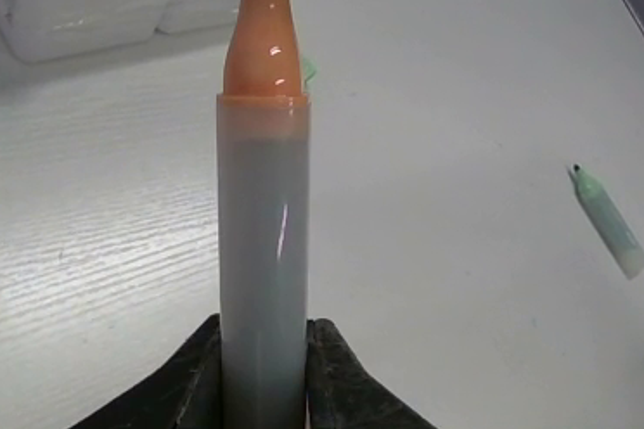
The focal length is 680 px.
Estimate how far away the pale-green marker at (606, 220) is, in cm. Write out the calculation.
True size ≈ 10.4 cm
Edge pixels: (573, 167), (639, 270)
Size in pixels = √((639 − 573)² + (270 − 167)²) = 122 px
Distance from the camera = focal length × true size ÷ size in pixels = 680 × 10.4 ÷ 122 = 58.0 cm
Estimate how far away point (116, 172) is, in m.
0.389
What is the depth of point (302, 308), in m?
0.112
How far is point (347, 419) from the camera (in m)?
0.087
